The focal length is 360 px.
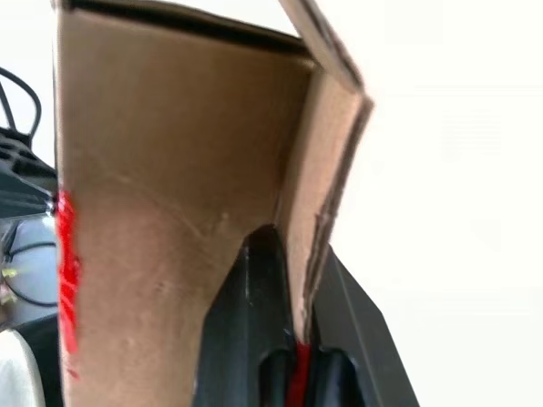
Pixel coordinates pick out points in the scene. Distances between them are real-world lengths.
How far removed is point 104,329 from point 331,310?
0.223 feet

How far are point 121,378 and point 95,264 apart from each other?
0.133ft

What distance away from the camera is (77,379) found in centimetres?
10.6

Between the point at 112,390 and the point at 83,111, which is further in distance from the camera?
the point at 112,390

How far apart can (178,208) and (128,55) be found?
3.6 centimetres

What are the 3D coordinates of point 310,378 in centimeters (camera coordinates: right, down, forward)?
(0.7, 3.0, 6.2)

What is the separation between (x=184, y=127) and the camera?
80mm

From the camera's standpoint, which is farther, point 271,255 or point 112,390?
point 112,390

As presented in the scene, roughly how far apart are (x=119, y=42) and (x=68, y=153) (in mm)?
27

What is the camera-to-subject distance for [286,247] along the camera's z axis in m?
0.080

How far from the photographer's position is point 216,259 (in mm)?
96

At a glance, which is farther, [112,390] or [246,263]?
[112,390]

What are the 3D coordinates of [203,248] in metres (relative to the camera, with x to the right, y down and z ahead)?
(-0.018, 0.012, 0.094)

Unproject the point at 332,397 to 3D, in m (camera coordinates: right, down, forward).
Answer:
(0.010, 0.033, 0.061)

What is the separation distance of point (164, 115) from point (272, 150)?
1.04 inches

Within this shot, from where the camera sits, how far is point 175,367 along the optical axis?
107 millimetres

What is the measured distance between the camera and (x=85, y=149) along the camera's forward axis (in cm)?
7.7

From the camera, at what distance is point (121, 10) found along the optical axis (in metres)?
0.068

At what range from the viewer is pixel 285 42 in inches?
3.08

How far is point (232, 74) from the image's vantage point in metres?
0.076
